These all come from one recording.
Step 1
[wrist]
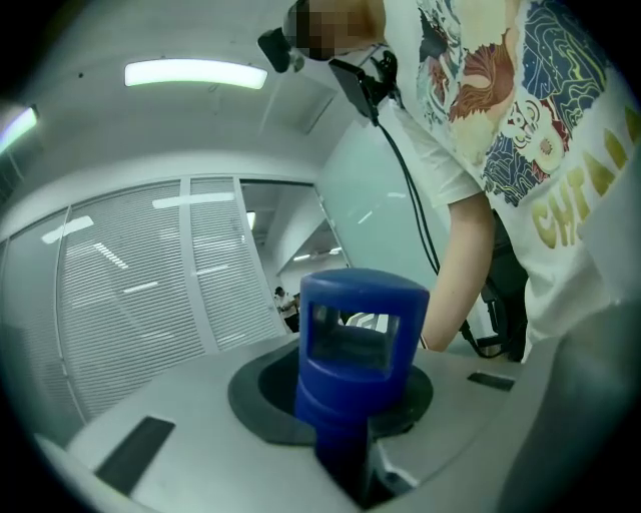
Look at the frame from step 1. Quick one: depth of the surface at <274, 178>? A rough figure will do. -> 148 cm
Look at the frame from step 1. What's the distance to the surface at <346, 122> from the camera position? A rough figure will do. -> 177 cm
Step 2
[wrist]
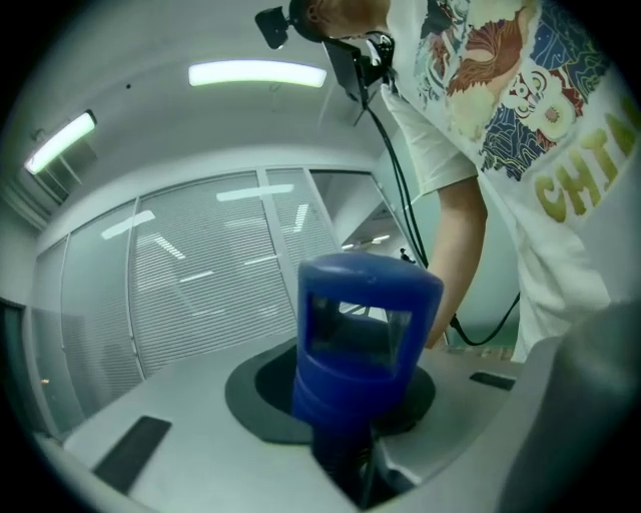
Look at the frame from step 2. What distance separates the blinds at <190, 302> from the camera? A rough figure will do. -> 78 cm
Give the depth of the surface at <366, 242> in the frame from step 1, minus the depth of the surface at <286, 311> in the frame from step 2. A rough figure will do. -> 48 cm
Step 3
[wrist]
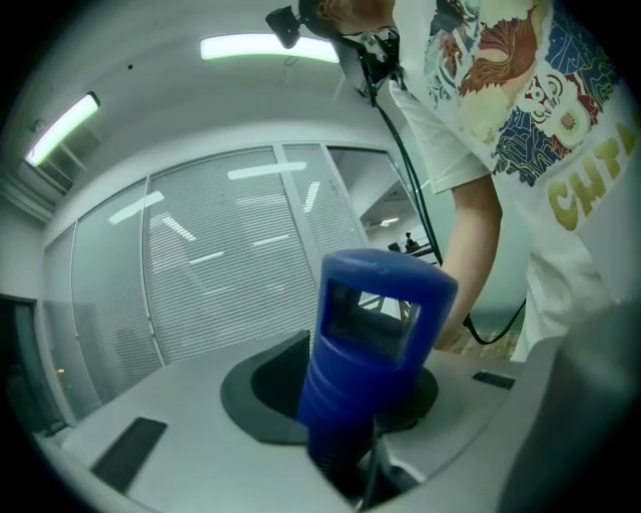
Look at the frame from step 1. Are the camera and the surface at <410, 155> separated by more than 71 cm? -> yep
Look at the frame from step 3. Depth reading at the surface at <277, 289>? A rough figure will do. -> 96 cm
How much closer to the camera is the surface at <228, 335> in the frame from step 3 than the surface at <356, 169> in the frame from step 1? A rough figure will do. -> 50 cm
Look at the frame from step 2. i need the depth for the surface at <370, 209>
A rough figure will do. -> 271 cm
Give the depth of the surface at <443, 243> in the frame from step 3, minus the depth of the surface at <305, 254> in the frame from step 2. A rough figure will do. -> 29 cm
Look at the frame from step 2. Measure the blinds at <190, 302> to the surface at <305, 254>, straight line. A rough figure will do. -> 88 cm
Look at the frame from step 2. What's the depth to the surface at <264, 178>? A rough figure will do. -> 127 cm
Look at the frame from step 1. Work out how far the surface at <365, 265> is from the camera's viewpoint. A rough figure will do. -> 152 cm
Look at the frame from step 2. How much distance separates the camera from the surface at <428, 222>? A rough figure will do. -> 139 cm
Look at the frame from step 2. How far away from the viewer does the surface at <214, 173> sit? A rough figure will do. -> 111 cm
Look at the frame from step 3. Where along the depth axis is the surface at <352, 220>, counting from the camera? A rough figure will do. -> 124 cm
